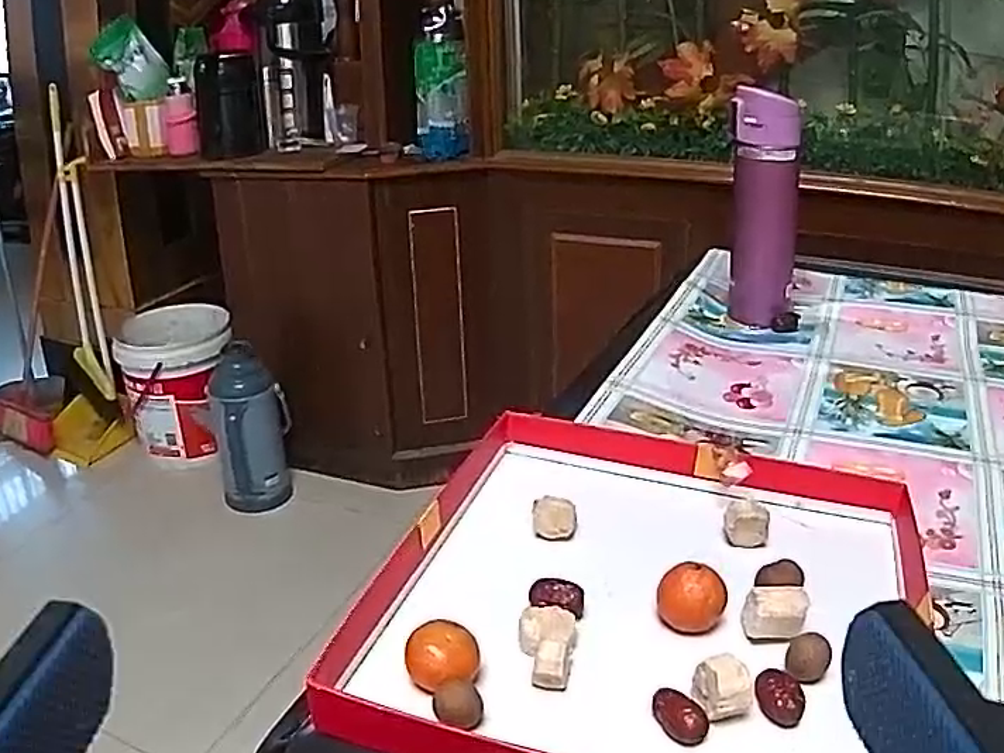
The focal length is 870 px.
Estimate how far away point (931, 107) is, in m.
1.414
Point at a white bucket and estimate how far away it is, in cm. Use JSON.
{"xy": [165, 347], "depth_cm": 195.0}
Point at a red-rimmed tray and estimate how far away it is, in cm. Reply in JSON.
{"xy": [650, 501], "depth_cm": 50.1}
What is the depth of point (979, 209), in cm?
135.0
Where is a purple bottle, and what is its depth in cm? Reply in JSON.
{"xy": [767, 124], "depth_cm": 71.2}
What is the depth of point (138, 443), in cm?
214.2
